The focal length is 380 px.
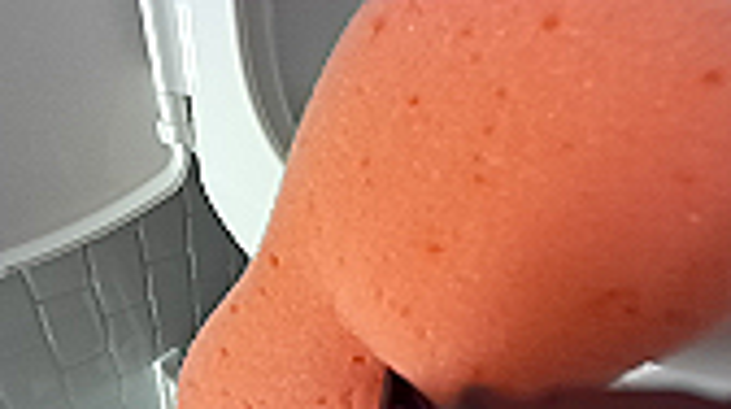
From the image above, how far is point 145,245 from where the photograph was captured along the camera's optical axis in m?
0.671

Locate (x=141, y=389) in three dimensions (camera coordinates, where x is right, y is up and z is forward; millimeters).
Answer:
(-454, -386, 803)

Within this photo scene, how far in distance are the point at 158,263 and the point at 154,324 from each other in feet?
0.474

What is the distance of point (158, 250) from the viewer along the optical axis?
0.691 m

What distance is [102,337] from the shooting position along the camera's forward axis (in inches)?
27.12

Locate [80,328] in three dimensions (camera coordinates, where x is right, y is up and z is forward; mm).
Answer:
(-475, -209, 652)

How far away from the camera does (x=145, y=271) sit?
693 millimetres

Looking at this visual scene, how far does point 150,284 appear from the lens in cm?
71.1

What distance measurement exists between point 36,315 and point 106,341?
13.8 centimetres

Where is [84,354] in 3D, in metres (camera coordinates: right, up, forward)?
(-0.485, -0.264, 0.678)

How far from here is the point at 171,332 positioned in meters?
0.797

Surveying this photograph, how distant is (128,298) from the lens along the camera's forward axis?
27.20 inches

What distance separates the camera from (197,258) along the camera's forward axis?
0.761 meters

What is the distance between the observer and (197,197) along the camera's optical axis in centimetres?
70.0
